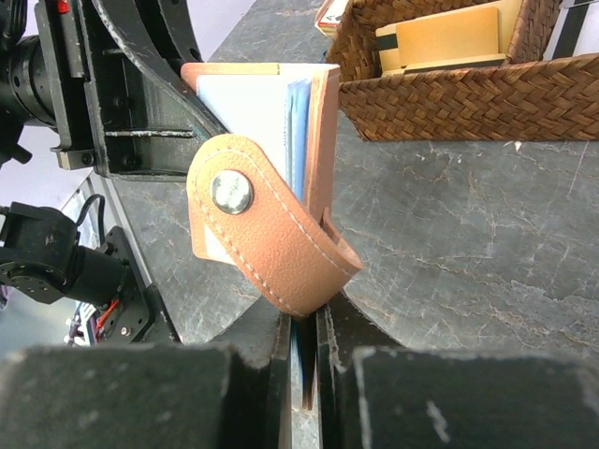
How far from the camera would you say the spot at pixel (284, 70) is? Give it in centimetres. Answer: 10
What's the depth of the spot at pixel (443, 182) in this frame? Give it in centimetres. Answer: 32
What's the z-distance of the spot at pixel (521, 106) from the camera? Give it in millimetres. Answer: 254
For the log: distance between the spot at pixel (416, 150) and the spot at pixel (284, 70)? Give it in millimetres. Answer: 264
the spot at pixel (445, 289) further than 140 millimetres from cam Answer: yes
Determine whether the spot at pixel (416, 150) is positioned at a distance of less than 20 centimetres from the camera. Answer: no
